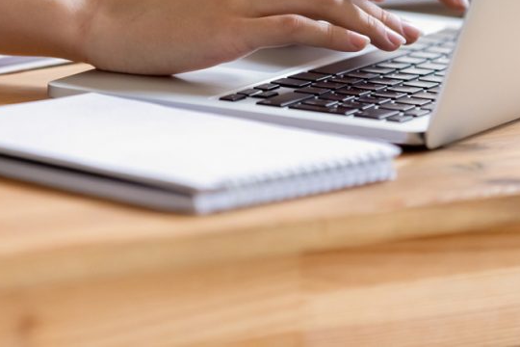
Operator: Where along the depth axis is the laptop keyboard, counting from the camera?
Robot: 0.933 m or so.
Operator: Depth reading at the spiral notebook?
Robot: The depth is 0.807 m.
